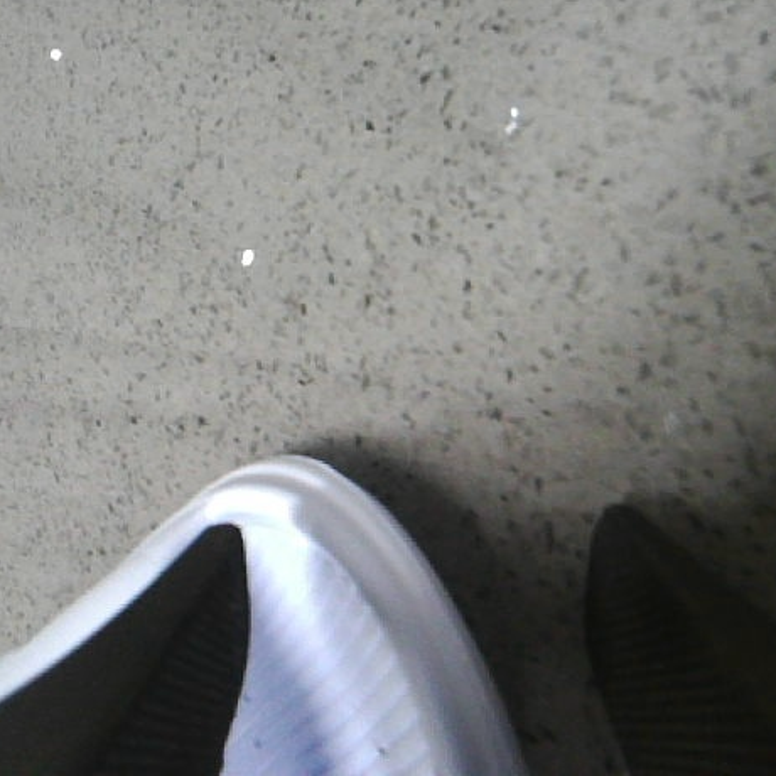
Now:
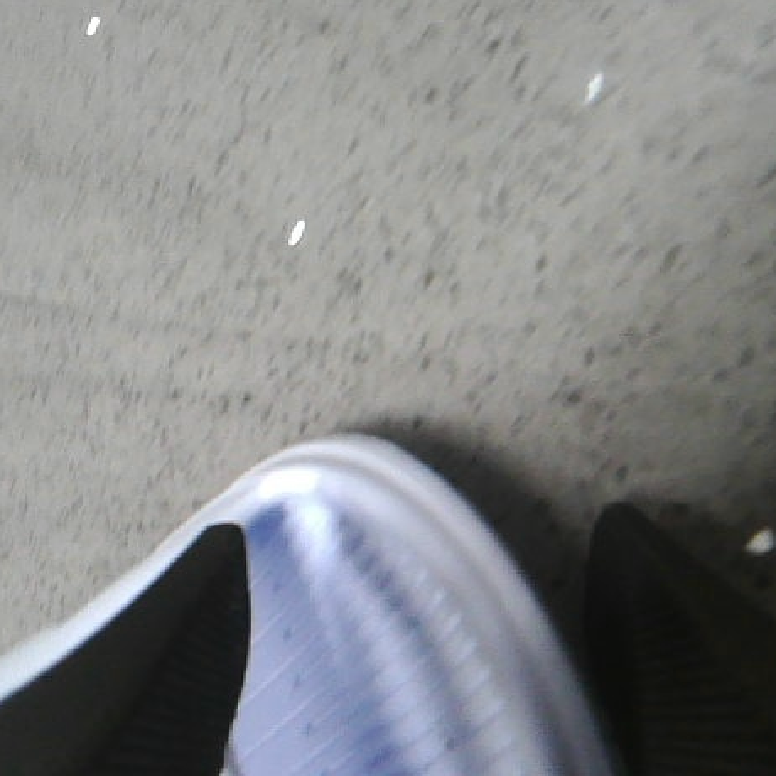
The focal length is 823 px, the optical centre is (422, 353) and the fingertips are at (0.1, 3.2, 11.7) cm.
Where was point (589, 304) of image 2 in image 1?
[509, 325]
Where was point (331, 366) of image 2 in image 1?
[279, 388]
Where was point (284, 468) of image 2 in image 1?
[236, 487]
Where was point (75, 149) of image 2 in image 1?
[38, 177]
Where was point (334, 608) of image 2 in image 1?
[280, 622]
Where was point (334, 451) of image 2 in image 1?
[281, 472]
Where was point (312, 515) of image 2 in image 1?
[261, 534]
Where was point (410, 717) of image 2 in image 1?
[345, 729]
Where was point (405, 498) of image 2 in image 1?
[341, 515]
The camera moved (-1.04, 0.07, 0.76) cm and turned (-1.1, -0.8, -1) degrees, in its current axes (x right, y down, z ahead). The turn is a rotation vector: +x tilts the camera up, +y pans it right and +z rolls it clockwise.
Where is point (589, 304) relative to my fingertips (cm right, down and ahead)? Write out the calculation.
Same point in image 1: (509, 325)
Lens distortion: small
Without the rotation = (509, 325) rotated by (1.1, 0.8, 1) degrees = (521, 311)
Parallax in x = 521 - 589 = -68 px
Pixels from centre = 521 - 422 = 99 px
Depth = (focal length * move right - pixels from centre * move ahead) / parallax = (823 * (-1.04) - 99 * 0.76) / (-68) = (-855.92 - 75.24) / (-68) = -931.16 / (-68) = 13.7 cm
Right of the camera = (x - centre x) * depth / focal length = (589 - 422) * 13.7 / 823 = 2.8 cm
Down from the camera = (y - centre y) * depth / focal length = (304 - 353) * 13.7 / 823 = -0.8 cm
Offset = (right, down, depth) - fingertips = (2.8, -0.8, 13.7) - (0.1, 3.2, 11.7) = (2.7, -4.0, 2.0) cm
Between the fingers? no
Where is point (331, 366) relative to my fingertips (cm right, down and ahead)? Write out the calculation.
Same point in image 1: (279, 388)
Lens distortion: small
Without the rotation = (279, 388) rotated by (1.1, 0.8, 1) degrees = (290, 370)
Parallax in x = 290 - 331 = -41 px
Pixels from centre = 290 - 422 = -132 px
Depth = (focal length * move right - pixels from centre * move ahead) / parallax = (823 * (-1.04) - (-132) * 0.76) / (-41) = (-855.92 - (-100.32)) / (-41) = -755.6 / (-41) = 18.4 cm
Right of the camera = (x - centre x) * depth / focal length = (331 - 422) * 18.4 / 823 = -2.0 cm
Down from the camera = (y - centre y) * depth / focal length = (366 - 353) * 18.4 / 823 = 0.3 cm
Offset = (right, down, depth) - fingertips = (-2.0, 0.3, 18.4) - (0.1, 3.2, 11.7) = (-2.1, -2.9, 6.7) cm
Between the fingers? no
